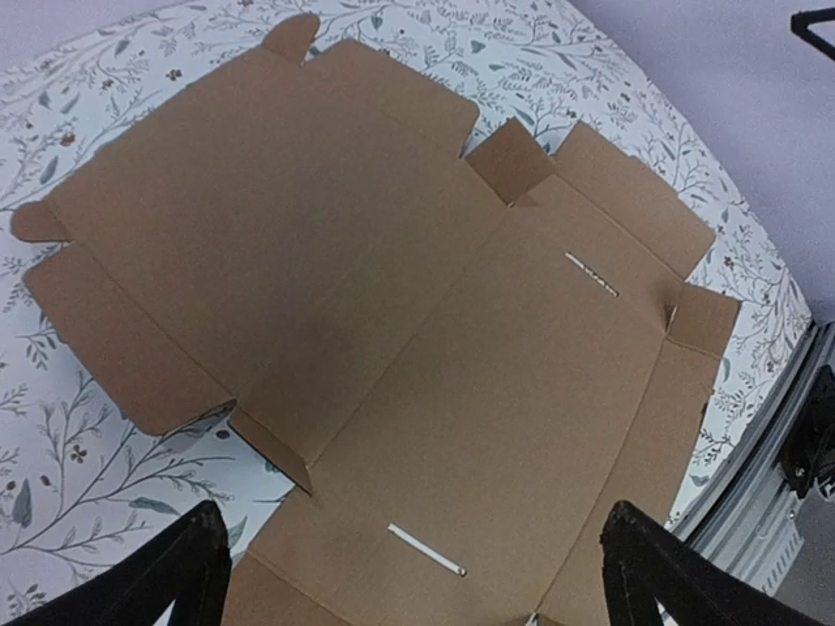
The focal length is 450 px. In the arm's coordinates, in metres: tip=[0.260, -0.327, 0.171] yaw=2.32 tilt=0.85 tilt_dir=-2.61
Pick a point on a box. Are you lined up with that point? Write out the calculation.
Box: pixel (467, 346)
Where the gripper would land, going straight down: (346, 499)
Offset right in the picture ≈ 0.080 m
Offset up in the picture ≈ 0.104 m
Picture right, in the arm's axes = (cos(yaw), sin(yaw)) = (cos(2.32), sin(2.32)) = (-0.681, 0.732)
Picture up, in the arm's axes = (-sin(yaw), cos(yaw)) = (-0.732, -0.681)
Move = offset right · picture right + offset up · picture up = 0.080 · (-0.681, 0.732) + 0.104 · (-0.732, -0.681) = (-0.131, -0.012) m
New position = tip + move = (0.260, -0.327) + (-0.131, -0.012) = (0.129, -0.339) m
Length of the move = √((-0.131)² + (-0.012)²) = 0.132 m
Lined up (within 0.02 m)? 0.132 ≥ 0.02, so no
